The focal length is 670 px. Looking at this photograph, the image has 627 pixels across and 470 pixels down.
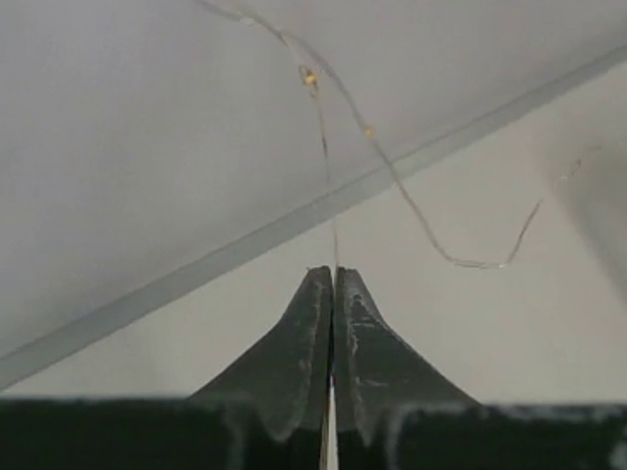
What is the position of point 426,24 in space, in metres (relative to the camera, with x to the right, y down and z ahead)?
(0.063, -0.118, 0.365)

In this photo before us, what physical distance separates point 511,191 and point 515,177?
0.43 inches

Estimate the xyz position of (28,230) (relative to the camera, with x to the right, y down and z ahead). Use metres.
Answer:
(-0.151, -0.003, 0.360)

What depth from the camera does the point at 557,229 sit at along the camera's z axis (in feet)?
1.40

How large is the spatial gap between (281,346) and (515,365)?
0.33 metres

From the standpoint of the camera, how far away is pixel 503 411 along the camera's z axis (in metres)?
0.03

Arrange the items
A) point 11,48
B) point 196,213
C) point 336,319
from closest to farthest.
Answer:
point 336,319 < point 11,48 < point 196,213

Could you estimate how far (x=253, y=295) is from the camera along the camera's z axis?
1.439 feet

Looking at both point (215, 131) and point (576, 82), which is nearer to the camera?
point (215, 131)

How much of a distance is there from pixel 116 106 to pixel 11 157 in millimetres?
53

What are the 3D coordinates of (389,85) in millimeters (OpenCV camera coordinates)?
(46, -90, 398)

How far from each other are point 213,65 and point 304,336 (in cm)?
24.0

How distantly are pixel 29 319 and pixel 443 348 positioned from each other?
0.860 ft

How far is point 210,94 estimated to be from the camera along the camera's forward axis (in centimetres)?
33.4

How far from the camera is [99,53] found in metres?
0.28

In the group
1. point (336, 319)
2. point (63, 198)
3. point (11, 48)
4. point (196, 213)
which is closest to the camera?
point (336, 319)

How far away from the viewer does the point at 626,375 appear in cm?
38.2

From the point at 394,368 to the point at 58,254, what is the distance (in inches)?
13.31

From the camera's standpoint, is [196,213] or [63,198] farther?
[196,213]

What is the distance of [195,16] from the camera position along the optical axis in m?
0.29

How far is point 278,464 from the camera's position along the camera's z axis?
0.04 m

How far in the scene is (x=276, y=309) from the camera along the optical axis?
432 millimetres

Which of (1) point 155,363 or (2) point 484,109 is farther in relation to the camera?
(2) point 484,109
